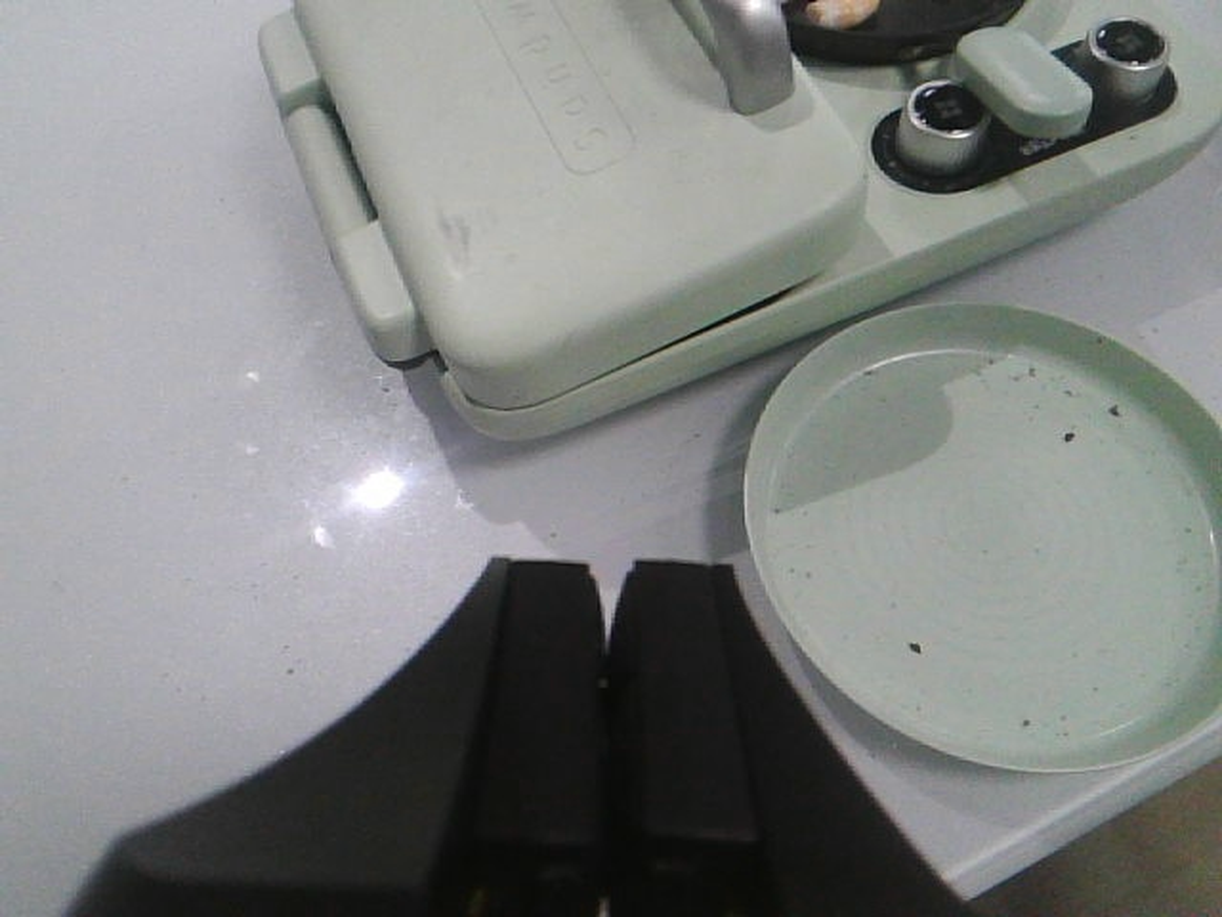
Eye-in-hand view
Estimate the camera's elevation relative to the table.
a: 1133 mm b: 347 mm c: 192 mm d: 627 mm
b
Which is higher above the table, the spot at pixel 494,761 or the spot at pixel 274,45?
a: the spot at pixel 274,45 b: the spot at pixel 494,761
b
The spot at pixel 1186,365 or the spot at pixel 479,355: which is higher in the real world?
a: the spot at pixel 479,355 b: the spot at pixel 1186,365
a
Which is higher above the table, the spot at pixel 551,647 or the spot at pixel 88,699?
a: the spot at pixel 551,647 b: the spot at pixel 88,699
a
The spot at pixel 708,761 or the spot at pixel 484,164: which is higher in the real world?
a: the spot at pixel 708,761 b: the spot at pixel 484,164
a
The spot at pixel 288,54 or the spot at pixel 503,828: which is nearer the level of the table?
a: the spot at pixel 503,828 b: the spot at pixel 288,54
b
